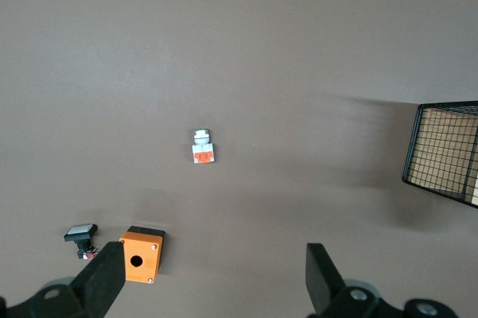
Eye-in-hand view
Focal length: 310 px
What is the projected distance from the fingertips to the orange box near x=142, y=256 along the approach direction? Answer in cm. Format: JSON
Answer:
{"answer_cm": 37.4}
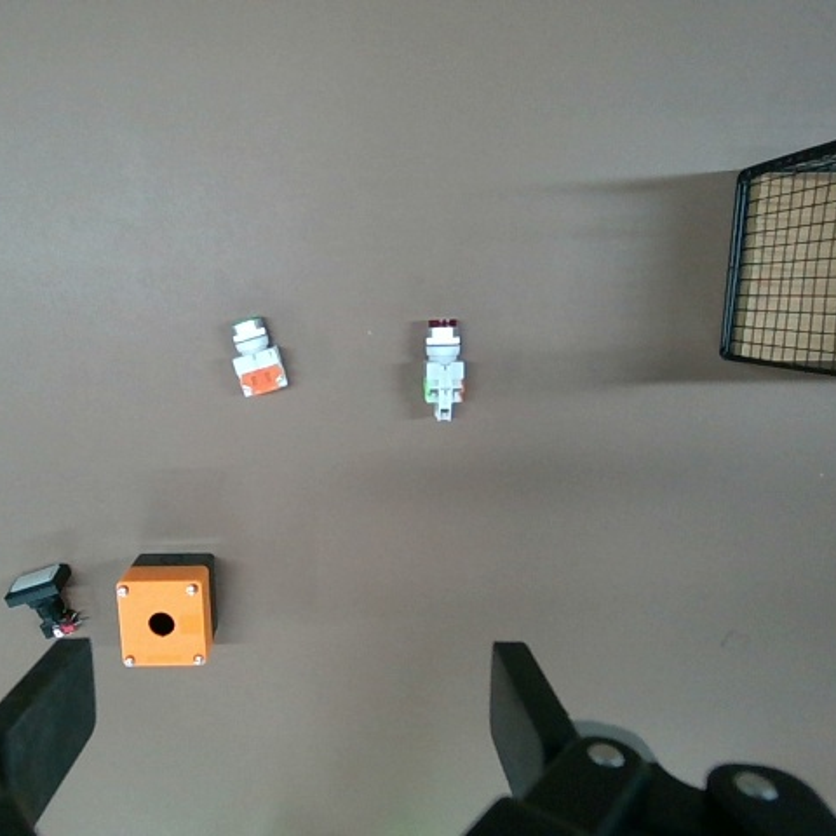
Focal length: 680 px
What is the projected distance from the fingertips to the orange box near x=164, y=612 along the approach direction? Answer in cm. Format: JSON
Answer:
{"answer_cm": 39.3}
